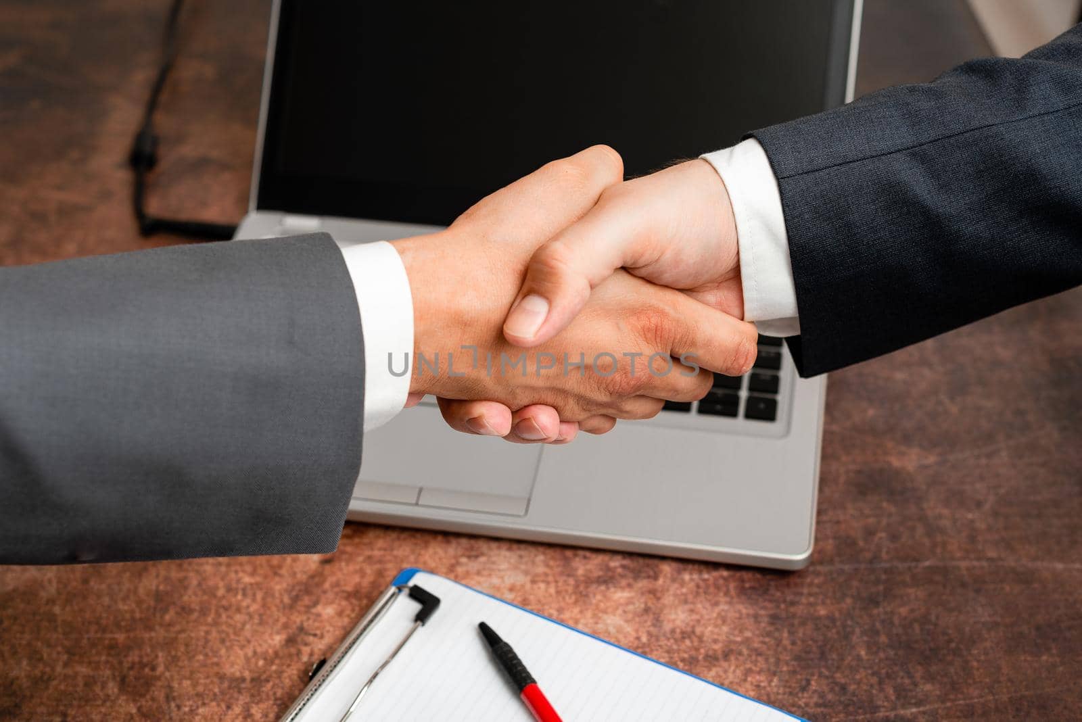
1. does point 828,482 sit closer to the lens than point 184,176 does
Yep
2. Quick one: depth of the white shirt cuff at pixel 760,238? Use mm. Leave out the unit.
619
3. What's the distance between the laptop trackpad at pixel 445,460 and the white shirt cuff at pixel 760,238? Use mm. Leave out the unit.
187
4. how far point 184,176 from point 519,215
Use mm. Leave out the unit.
302
5. What's the camera depth reading for the laptop trackpad? Use mm. Leave out the unit.
671
